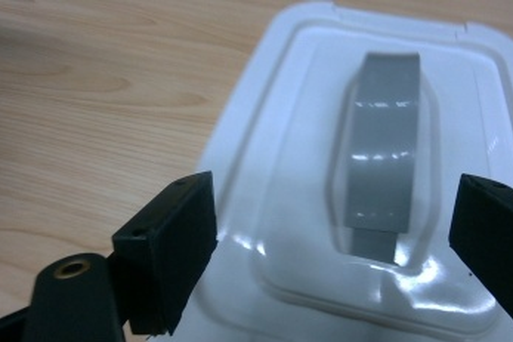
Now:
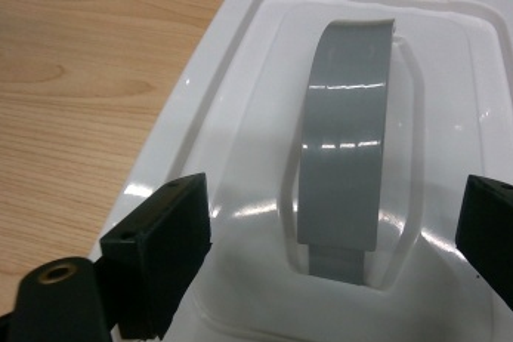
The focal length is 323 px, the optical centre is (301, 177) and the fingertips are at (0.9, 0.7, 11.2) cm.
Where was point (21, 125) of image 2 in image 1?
[93, 127]
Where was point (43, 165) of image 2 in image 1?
[114, 161]
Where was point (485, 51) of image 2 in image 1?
[488, 82]
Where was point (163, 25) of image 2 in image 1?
[211, 49]
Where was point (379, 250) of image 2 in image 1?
[408, 236]
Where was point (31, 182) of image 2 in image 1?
[104, 175]
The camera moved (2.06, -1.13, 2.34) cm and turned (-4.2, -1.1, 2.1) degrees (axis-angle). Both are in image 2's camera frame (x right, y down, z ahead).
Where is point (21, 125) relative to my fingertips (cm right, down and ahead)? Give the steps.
In image 1: (93, 127)
Lens distortion: small
With the camera's turn undone = (93, 127) rotated by (4.2, 1.1, -2.1) degrees = (97, 111)
Disparity in x = 97 - 21 = 76 px
Pixels from centre = 97 - 301 = -204 px
Depth = (focal length × move right - pixels from centre × move ahead) / disparity = (323 × 2.06 - (-204) × 2.34) / 76 = (665.38 - (-477.36)) / 76 = 1142.74 / 76 = 15.0 cm
Right of the camera ≈ -13.2 cm
Down from the camera ≈ -2.5 cm
Offset = (right, down, depth) - fingertips = (-13.2, -2.5, 15.0) - (0.9, 0.7, 11.2) = (-14.1, -3.2, 3.8) cm
Is that point where the fingertips would close? no
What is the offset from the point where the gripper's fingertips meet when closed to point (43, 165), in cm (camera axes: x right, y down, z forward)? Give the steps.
In image 1: (114, 161)
Lens distortion: small
With the camera's turn undone = (114, 161) rotated by (4.2, 1.1, -2.1) degrees = (120, 144)
Disparity in x = 120 - 43 = 77 px
Pixels from centre = 120 - 301 = -181 px
Depth = (focal length × move right - pixels from centre × move ahead) / disparity = (323 × 2.06 - (-181) × 2.34) / 77 = (665.38 - (-423.54)) / 77 = 1088.92 / 77 = 14.1 cm
Right of the camera ≈ -11.4 cm
Down from the camera ≈ -0.5 cm
Offset = (right, down, depth) - fingertips = (-11.4, -0.5, 14.1) - (0.9, 0.7, 11.2) = (-12.3, -1.2, 2.9) cm
Is that point where the fingertips would close? no
